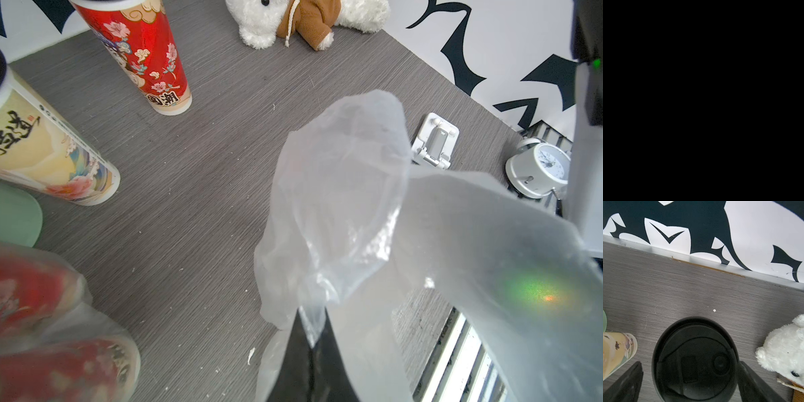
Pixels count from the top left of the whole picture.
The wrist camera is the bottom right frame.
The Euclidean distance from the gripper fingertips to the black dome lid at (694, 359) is 0.6 cm.
